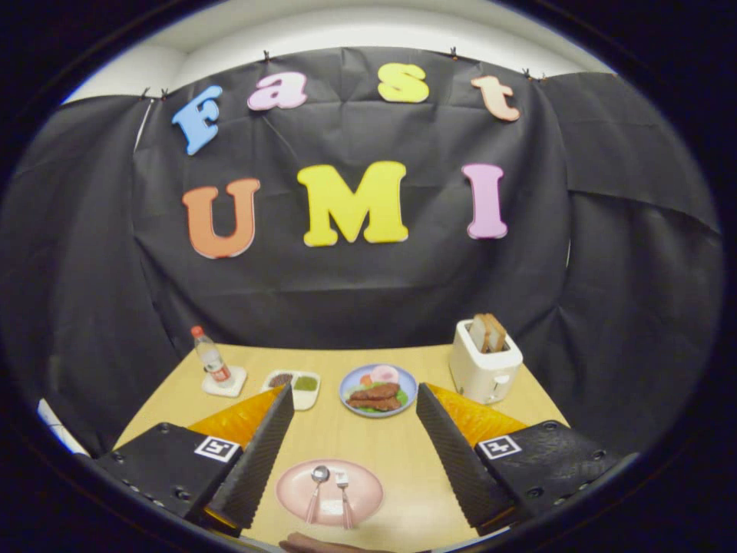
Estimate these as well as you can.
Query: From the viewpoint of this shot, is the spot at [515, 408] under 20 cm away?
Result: Nope
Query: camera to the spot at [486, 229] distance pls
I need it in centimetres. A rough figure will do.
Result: 78
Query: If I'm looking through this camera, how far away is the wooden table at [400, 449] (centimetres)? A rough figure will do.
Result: 40
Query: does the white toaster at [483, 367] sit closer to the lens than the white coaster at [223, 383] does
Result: Yep
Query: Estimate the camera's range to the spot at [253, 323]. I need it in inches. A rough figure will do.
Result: 34
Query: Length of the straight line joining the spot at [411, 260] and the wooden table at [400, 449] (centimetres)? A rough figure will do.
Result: 63
